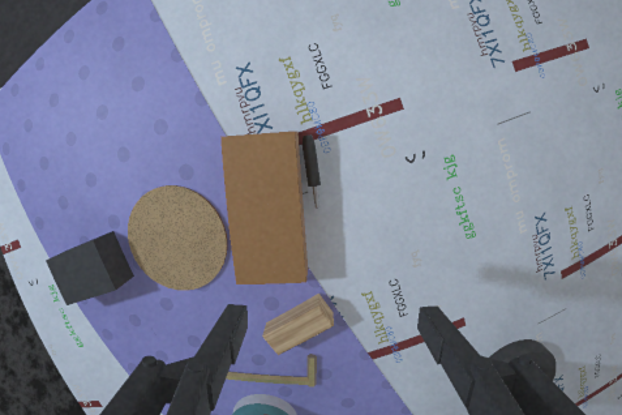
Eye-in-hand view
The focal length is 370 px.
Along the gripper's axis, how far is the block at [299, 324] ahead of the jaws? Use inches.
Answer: Counting only the direction the gripper points, the block at [299, 324] is ahead of the jaw tips by 4.9 in.
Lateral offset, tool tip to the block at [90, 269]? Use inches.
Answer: Lining my fingers up with the block at [90, 269] takes a sideways move of 7.8 in left.
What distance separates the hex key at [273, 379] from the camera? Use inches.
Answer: The hex key at [273, 379] has a depth from the camera of 11.8 in.
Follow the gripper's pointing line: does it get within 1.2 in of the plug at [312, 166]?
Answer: No.
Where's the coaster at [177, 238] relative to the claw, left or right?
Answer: With respect to the fingers, the coaster at [177, 238] is located on the left.
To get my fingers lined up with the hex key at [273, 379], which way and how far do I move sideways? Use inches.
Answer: I need to move sideways to line up with the hex key at [273, 379], and the move is 1.8 in left.
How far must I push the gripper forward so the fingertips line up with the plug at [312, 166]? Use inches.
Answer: In the pointing direction, the distance still to close between the jaws and the plug at [312, 166] is 5.5 in.
